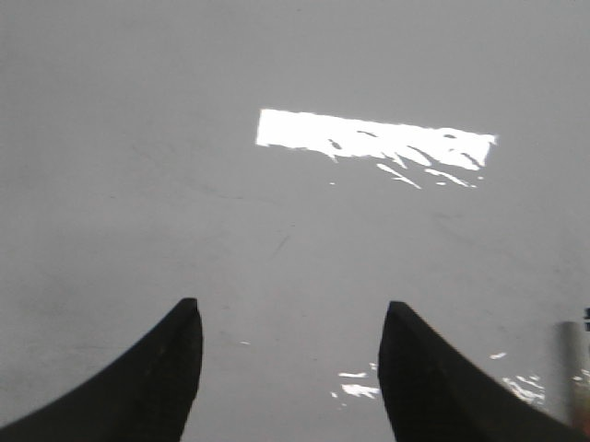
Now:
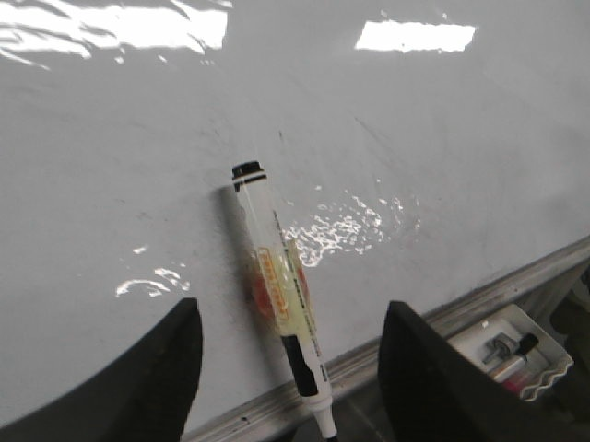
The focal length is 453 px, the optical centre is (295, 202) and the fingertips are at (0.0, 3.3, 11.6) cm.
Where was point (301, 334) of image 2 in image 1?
out of view
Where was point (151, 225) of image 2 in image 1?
[506, 338]
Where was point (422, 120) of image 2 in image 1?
out of view
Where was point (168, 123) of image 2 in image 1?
[531, 258]
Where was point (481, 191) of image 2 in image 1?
out of view
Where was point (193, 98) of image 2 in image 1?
[554, 240]
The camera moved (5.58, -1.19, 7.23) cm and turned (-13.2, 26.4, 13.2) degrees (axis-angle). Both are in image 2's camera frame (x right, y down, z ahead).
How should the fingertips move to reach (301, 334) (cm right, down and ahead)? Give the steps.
In image 1: out of view, so can't triangulate
Depth by eye ≈ 19.6 cm
Right of the camera = (x - centre x) · depth / focal length = (301 - 295) · 19.6 / 453 = 0.3 cm
Down from the camera = (y - centre y) · depth / focal length = (334 - 202) · 19.6 / 453 = 5.7 cm
Offset = (right, down, depth) - fingertips = (0.3, 5.7, 19.6) - (0.0, 3.3, 11.6) = (0.3, 2.4, 8.0) cm
Would closing now pinch that exact spot? no
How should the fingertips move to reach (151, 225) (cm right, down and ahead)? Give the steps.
In image 1: (506, 338)
Lens distortion: small
With the camera's turn undone = (506, 338) rotated by (13.2, -26.4, -13.2) degrees = (292, 199)
Shift in x = 292 - 151 = 141 px
Pixels from centre = 292 - 295 = -3 px
Depth = (focal length · move right - pixels from centre · move ahead) / shift = (453 · 5.58 - (-3) · 7.23) / 141 = (2527.74 - (-21.69)) / 141 = 2549.43 / 141 = 18.1 cm
Right of the camera = (x - centre x) · depth / focal length = (151 - 295) · 18.1 / 453 = -5.8 cm
Down from the camera = (y - centre y) · depth / focal length = (225 - 202) · 18.1 / 453 = 0.9 cm
Offset = (right, down, depth) - fingertips = (-5.8, 0.9, 18.1) - (0.0, 3.3, 11.6) = (-5.8, -2.4, 6.5) cm
Would closing now pinch that exact spot? no
